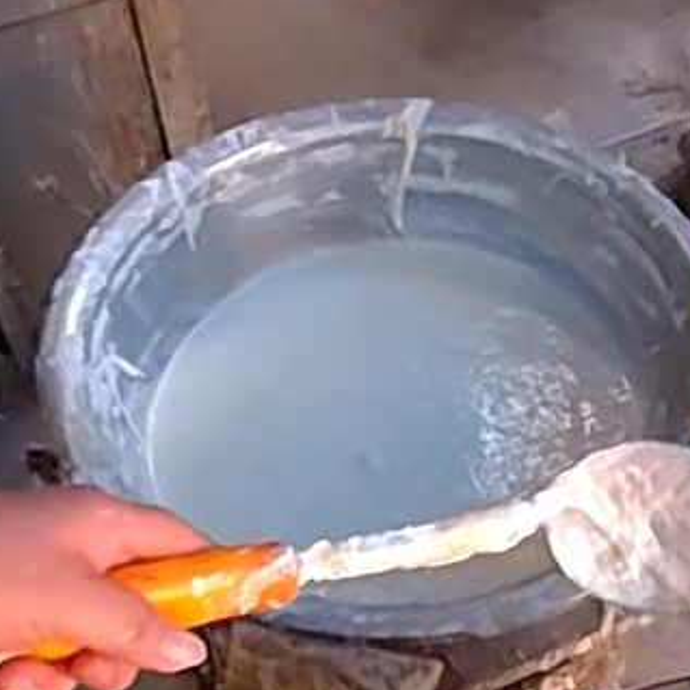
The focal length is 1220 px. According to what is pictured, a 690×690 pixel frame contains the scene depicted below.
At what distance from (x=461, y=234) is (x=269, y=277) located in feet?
0.582

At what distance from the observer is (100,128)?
1.649m

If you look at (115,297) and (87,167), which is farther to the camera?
(87,167)

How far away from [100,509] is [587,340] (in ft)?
2.214

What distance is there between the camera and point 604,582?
0.587m

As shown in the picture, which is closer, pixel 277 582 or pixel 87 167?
pixel 277 582

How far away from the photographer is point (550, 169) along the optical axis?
3.471 ft

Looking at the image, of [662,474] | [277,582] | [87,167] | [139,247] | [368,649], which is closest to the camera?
[277,582]

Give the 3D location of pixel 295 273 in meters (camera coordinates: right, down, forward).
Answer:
(-0.044, -0.063, 1.110)

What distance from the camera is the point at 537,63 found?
2324mm

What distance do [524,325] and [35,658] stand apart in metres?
0.705

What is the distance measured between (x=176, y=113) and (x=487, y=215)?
69.1cm

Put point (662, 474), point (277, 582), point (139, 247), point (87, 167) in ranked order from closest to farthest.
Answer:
point (277, 582) → point (662, 474) → point (139, 247) → point (87, 167)

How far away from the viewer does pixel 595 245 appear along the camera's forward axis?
105.2 cm

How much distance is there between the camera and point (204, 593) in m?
0.447

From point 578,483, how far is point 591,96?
5.976 feet

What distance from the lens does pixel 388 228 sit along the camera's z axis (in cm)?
112.4

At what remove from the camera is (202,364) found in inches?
42.32

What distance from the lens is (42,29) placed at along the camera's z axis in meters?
1.541

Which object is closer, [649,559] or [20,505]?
[20,505]

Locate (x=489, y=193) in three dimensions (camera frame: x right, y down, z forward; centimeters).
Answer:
(13.0, -13.4, 109.3)

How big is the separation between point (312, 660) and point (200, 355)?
299 millimetres

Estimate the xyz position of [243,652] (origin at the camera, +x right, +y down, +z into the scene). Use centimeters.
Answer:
(-7.6, 23.2, 91.7)
